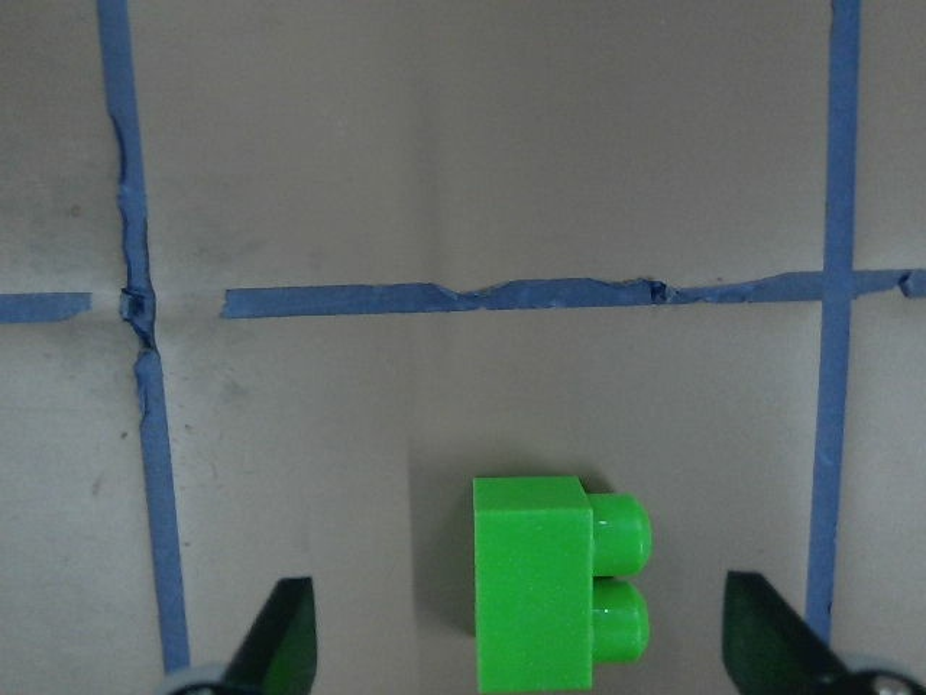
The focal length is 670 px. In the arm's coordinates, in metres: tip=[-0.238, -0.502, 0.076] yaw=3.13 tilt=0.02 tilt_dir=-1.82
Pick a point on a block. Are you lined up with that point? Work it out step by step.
Block: at (557, 581)
Spot straight below the gripper: (503, 516)
Offset right in the picture ~ 0.017 m
Offset up in the picture ~ -0.022 m
Picture right, in the arm's axes = (cos(yaw), sin(yaw)) = (cos(3.13), sin(3.13)) = (-1.000, 0.012)
Picture up, in the arm's axes = (-sin(yaw), cos(yaw)) = (-0.012, -1.000)
Move = offset right * picture right + offset up * picture up = 0.017 * (-1.000, 0.012) + (-0.022) * (-0.012, -1.000) = (-0.017, 0.022) m
Target = tip + move = (-0.238, -0.502) + (-0.017, 0.022) = (-0.255, -0.480) m
Distance to move = sqrt((-0.017)**2 + 0.022**2) = 0.028 m
Lined up (within 0.02 m)? 0.028 >= 0.02, so no
